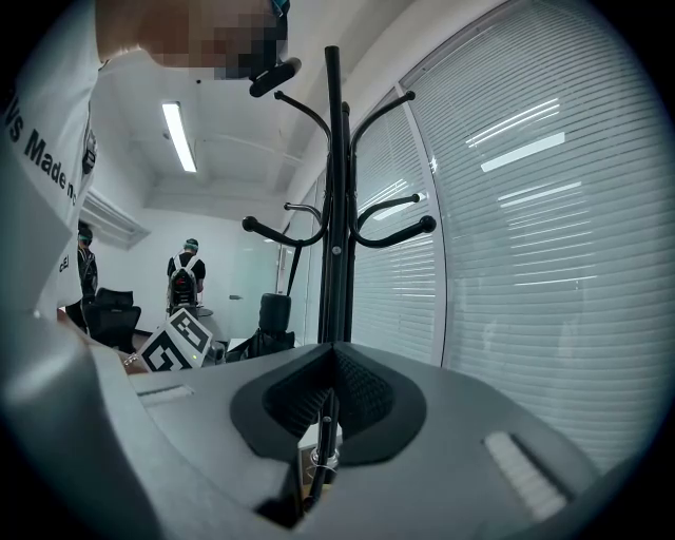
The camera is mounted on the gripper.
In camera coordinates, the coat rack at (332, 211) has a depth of 276mm.
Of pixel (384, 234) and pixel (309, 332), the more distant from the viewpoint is pixel (309, 332).
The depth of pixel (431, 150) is 519mm.
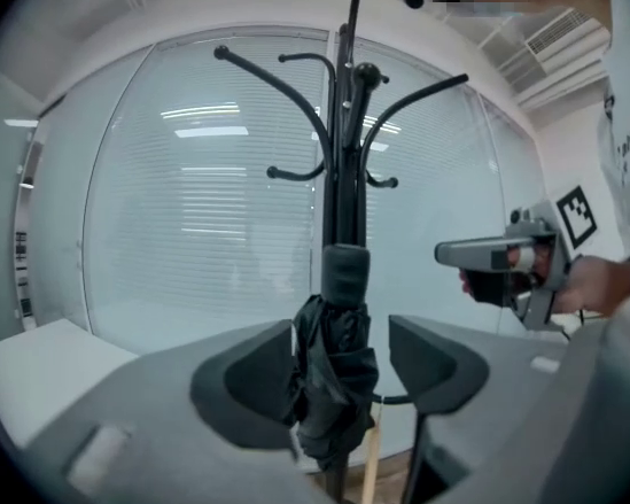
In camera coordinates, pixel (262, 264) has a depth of 637mm.
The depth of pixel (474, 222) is 776mm.
